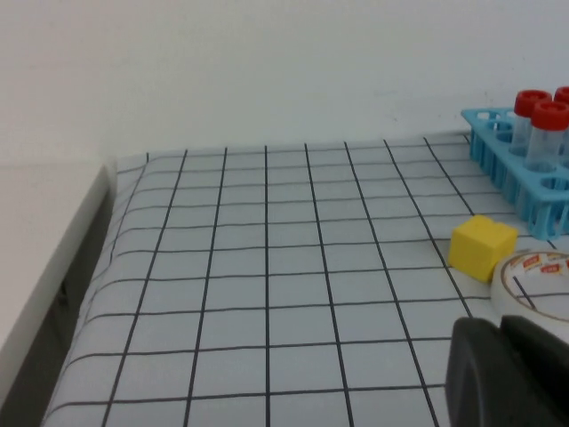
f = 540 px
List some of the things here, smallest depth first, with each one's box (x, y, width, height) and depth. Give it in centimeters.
- yellow cube: [449, 215, 68, 67], 39.7 cm
- blue tube rack: [461, 108, 108, 132], 42.4 cm
- red-capped clear tube: [525, 101, 44, 72], 43.1 cm
- red-capped clear tube: [509, 90, 43, 67], 45.5 cm

